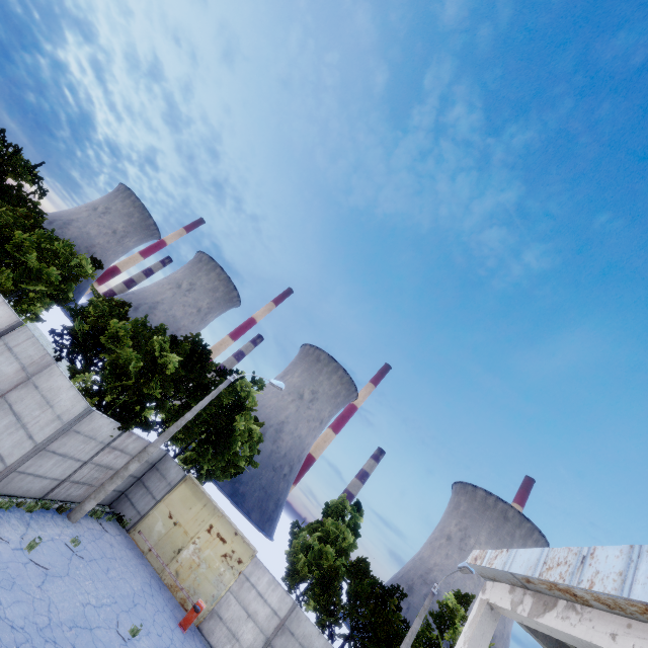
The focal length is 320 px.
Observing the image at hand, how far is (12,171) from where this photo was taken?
25.9 meters

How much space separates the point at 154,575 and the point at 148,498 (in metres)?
3.66

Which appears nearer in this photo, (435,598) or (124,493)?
(124,493)

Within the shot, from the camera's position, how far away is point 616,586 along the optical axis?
12.6ft

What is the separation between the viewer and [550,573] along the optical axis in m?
4.81

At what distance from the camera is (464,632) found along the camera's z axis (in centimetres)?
623

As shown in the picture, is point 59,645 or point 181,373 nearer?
point 59,645

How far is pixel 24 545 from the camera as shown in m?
10.4

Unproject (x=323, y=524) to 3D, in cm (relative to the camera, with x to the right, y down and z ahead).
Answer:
(-5, 1892, 3050)

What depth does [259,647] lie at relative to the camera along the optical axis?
1527cm

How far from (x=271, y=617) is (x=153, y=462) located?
10.1 m

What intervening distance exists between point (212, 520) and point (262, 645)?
5981mm

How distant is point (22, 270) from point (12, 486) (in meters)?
10.5

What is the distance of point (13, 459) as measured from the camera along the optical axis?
11000 mm

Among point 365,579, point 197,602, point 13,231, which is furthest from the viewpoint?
point 365,579

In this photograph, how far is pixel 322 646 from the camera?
15.4 meters

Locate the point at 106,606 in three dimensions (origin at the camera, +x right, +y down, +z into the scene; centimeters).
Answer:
(-759, 989, 1132)

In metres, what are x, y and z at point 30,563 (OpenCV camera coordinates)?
(-9.03, 7.37, 9.98)

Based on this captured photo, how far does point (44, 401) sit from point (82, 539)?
6.09 m

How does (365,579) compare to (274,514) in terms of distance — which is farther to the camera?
(274,514)

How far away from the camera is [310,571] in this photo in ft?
79.9

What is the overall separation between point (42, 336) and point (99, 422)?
36.2m

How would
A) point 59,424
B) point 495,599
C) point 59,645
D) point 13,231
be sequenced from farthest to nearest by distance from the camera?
point 13,231, point 59,424, point 59,645, point 495,599
